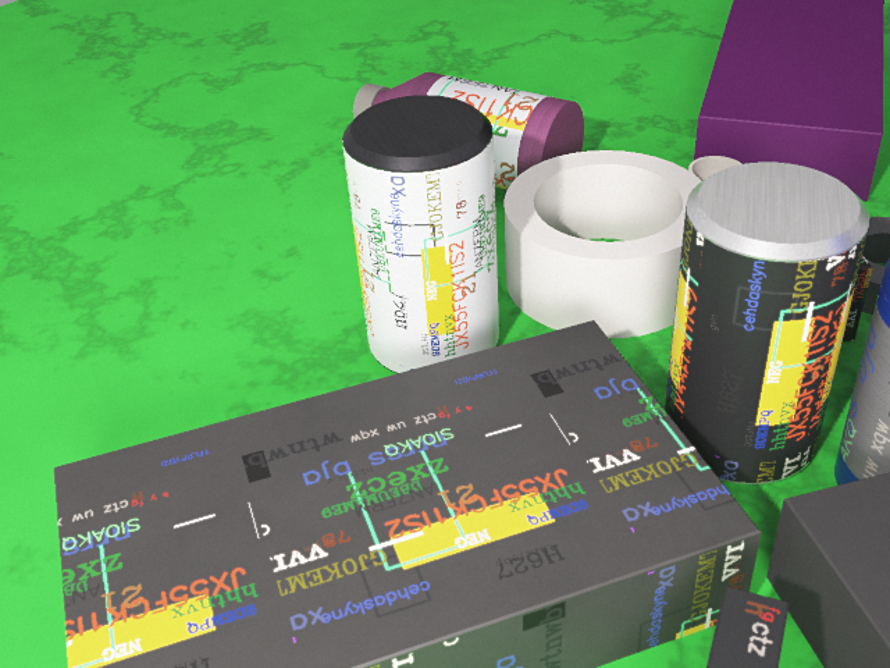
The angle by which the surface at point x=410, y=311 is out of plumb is 0°.
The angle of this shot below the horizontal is 39°.
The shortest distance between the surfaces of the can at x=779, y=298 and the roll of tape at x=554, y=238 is 4.7 cm.
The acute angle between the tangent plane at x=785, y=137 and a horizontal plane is 90°.
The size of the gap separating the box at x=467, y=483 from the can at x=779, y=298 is 1.6 cm.
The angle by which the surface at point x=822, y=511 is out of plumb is 90°.
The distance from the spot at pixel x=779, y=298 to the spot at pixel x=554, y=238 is 15.3 cm.
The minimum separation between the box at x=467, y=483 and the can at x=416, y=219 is 3.7 cm.
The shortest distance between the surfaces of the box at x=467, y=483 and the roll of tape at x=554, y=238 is 4.6 cm.
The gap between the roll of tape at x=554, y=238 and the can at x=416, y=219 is 1.9 cm.
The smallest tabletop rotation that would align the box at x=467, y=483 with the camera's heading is 73°.
